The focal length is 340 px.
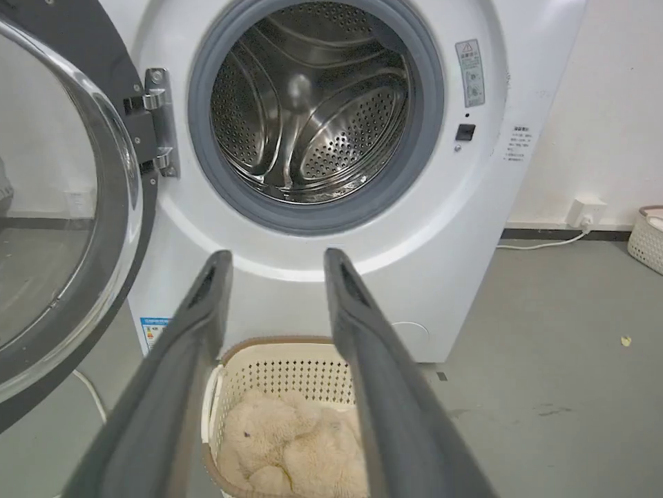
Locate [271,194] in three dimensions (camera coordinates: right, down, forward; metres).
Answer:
(-0.097, -0.086, 0.534)

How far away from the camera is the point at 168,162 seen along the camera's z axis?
0.445m

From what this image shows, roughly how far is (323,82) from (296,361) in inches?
23.95

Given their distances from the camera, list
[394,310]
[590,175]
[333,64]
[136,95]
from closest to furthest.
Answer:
1. [136,95]
2. [394,310]
3. [333,64]
4. [590,175]

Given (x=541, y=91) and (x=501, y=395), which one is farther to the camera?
(x=501, y=395)

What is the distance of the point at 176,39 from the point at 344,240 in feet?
1.189

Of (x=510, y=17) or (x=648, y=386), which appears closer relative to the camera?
(x=510, y=17)

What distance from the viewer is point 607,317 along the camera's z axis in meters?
0.956

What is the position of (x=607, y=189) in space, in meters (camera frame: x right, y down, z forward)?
(0.909, -0.196, 1.201)

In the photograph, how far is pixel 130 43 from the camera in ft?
1.175

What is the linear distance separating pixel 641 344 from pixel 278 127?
101.9 cm

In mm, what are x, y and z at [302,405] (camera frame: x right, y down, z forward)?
(-40, 217, 470)

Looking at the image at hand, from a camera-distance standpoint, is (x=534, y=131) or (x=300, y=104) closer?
(x=534, y=131)

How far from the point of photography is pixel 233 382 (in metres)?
0.543

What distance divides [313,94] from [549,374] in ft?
2.650

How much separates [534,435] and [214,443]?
0.568 m

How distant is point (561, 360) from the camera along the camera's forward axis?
2.679 feet

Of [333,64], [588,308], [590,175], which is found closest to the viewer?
[333,64]

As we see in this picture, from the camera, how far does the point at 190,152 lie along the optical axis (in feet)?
1.480

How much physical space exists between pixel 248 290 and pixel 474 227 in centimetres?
37.2

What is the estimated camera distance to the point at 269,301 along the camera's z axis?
58.2 cm

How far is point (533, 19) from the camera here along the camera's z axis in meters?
0.402

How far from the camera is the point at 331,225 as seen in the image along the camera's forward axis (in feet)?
1.773
